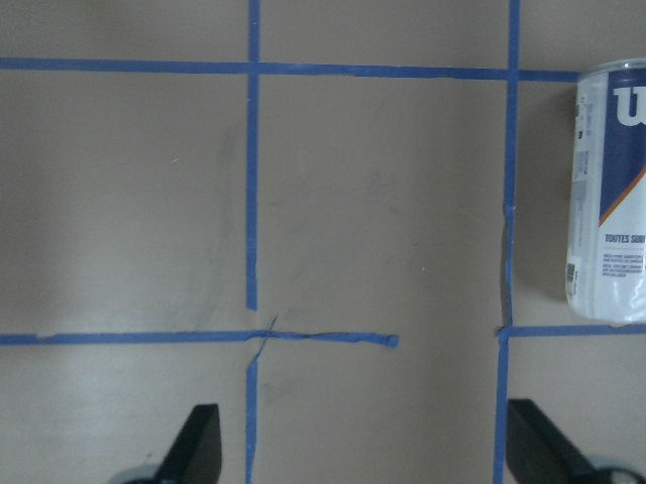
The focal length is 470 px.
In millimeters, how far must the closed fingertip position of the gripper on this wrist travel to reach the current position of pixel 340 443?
313

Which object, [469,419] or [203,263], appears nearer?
[203,263]

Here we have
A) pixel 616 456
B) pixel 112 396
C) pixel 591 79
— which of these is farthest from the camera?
pixel 616 456

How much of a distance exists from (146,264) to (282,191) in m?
0.137

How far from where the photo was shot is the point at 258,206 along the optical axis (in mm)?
421

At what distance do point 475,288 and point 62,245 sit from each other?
37.7 cm

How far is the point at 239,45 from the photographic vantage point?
1.342 ft

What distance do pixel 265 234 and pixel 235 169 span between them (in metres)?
0.063

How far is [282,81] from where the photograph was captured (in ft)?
1.359

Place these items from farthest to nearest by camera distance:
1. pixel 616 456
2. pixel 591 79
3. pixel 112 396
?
pixel 616 456 → pixel 112 396 → pixel 591 79

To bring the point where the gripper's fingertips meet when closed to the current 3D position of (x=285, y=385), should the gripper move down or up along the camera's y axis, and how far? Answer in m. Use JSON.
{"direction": "down", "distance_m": 0.075}

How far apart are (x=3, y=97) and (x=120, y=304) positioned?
20.3cm

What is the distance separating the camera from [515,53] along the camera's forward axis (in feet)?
1.401

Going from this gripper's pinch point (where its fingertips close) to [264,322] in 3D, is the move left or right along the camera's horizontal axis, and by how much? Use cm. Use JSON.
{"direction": "left", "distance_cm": 6.7}

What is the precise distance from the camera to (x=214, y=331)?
428mm

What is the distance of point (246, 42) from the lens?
0.409m

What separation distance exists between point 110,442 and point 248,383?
13.7 centimetres

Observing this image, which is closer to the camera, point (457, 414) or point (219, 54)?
point (219, 54)

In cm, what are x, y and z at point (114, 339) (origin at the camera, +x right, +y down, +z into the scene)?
(-18.9, 8.6, 42.2)

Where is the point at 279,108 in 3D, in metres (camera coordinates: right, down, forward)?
(-0.040, -0.120, 0.416)

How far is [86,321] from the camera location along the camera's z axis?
419mm

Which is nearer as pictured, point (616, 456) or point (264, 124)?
point (264, 124)

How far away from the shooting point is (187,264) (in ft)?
1.382

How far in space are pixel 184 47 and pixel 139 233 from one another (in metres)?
0.167

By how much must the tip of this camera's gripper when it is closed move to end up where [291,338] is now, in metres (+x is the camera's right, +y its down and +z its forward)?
(-0.043, 0.030, 0.273)

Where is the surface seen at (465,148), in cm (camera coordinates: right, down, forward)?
(13.0, -8.7, 43.1)

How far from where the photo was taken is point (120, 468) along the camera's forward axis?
1.415 feet
